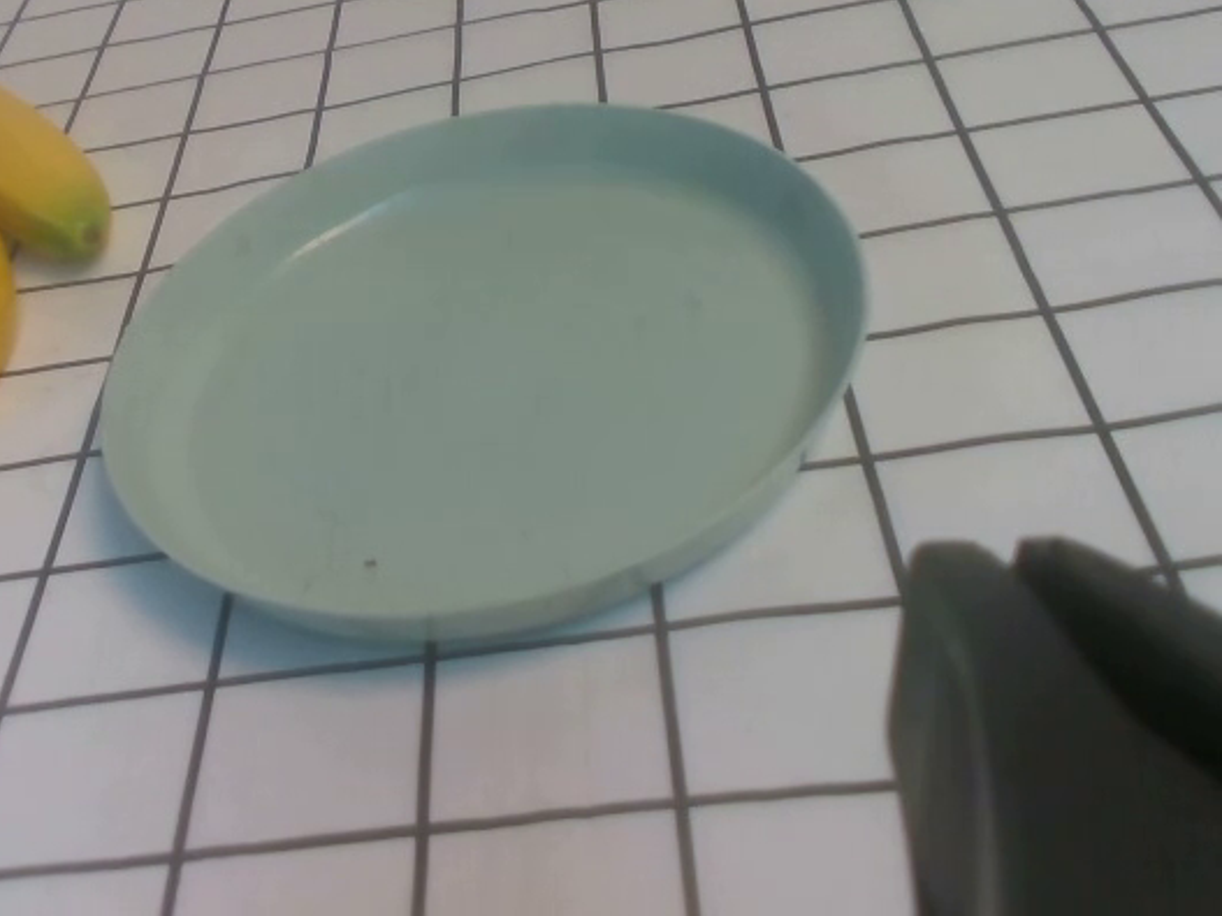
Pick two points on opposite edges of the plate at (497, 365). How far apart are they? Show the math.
True span ~ 18.0 cm
Opposite edges: (107, 470), (863, 281)
Span in pixels = sqrt((863 - 107)**2 + (470 - 281)**2) = 779 px
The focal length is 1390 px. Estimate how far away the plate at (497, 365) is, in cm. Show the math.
Distance = focal length * true span / span in pixels = 1390 * 18.0 / 779 = 32.1 cm
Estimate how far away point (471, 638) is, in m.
0.282
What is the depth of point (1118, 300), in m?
0.319
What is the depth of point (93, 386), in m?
0.377
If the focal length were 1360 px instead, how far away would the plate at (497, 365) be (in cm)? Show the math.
Distance = focal length * true span / span in pixels = 1360 * 18.0 / 779 = 31.4 cm
